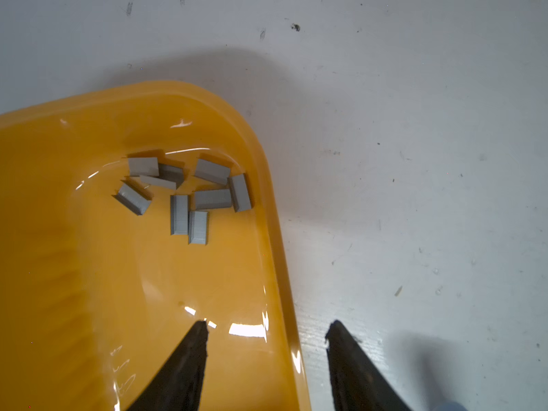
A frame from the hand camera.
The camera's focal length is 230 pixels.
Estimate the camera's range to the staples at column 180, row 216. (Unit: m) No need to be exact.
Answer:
0.17
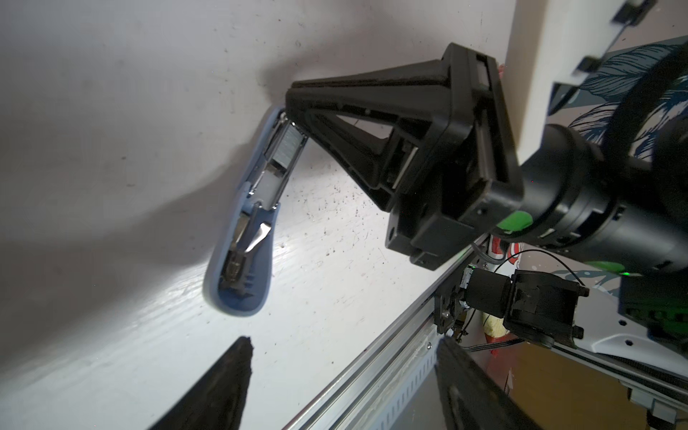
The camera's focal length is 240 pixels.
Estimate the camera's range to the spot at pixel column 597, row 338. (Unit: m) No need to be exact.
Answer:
0.27
